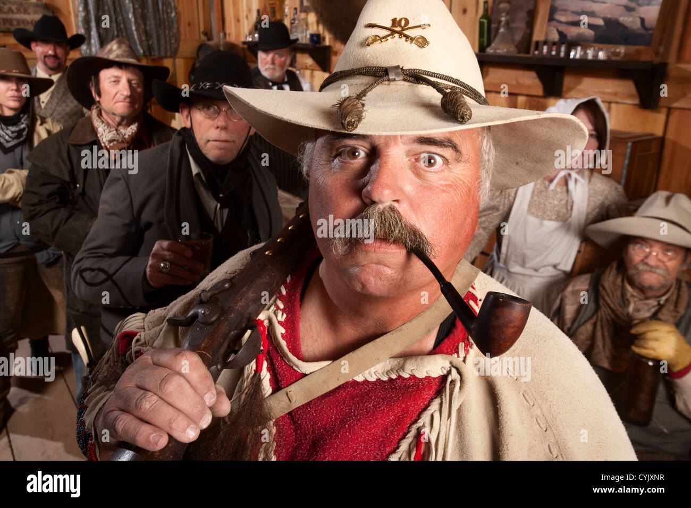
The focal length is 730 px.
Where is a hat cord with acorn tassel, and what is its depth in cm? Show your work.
Pixel: (409, 75)
Opposite edges: (319, 91), (486, 100)
Apparent size = sqrt((486 - 319)^2 + (100 - 91)^2) = 167 px
Physical size: about 19.4 cm
Distance from the camera = focal length * physical size / apparent size = 730 * 19.4 / 167 = 84.8 cm
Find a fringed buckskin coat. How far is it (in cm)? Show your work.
Pixel: (451, 413)
Opposite edges: (110, 347), (621, 422)
Apparent size = sqrt((621 - 110)^2 + (422 - 347)^2) = 516 px
Physical size: about 64.8 cm
Distance from the camera = focal length * physical size / apparent size = 730 * 64.8 / 516 = 91.7 cm
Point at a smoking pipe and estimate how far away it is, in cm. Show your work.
Pixel: (490, 315)
Opposite edges: (411, 250), (517, 338)
Apparent size = sqrt((517 - 411)^2 + (338 - 250)^2) = 138 px
Physical size: about 14.5 cm
Distance from the camera = focal length * physical size / apparent size = 730 * 14.5 / 138 = 76.7 cm
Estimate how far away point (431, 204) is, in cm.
85.3
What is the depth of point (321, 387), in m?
0.919
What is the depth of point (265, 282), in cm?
94.6
